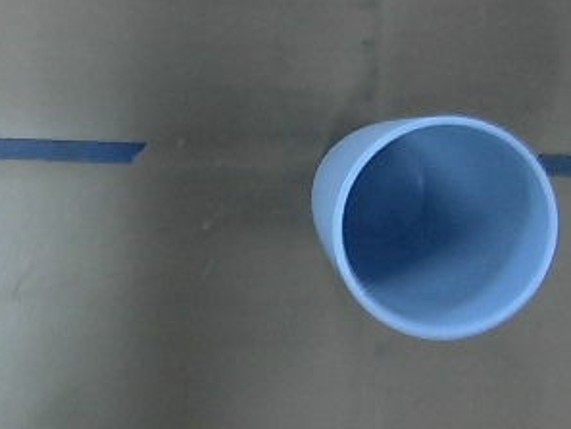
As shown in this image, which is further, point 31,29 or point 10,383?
point 10,383

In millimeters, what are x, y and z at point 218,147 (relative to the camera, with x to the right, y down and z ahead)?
(-31, -31, 411)

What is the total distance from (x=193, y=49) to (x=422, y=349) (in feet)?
0.59

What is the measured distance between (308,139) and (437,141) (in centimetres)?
6.4

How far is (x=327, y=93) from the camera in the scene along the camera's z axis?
41.3 cm

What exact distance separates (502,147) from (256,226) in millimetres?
133

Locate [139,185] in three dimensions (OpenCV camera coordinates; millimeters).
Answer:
(-68, -13, 408)

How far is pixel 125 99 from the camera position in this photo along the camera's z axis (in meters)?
0.40

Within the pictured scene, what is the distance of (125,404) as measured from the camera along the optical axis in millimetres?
426

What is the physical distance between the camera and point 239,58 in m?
0.41

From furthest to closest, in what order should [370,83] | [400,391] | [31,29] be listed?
[400,391] → [370,83] → [31,29]

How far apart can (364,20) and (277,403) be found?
0.18 metres

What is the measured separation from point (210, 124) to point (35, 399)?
0.15m

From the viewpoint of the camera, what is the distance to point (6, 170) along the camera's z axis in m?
0.40

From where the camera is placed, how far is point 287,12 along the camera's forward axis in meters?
0.40

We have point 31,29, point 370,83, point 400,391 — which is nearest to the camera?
point 31,29

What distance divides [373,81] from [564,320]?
0.15m

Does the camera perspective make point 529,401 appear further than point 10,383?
Yes

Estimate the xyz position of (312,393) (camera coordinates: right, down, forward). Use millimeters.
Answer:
(12, 85, 437)

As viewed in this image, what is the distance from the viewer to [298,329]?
431mm

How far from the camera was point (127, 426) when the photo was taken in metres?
0.43

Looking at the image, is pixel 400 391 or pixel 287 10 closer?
pixel 287 10

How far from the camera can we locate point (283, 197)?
16.50 inches
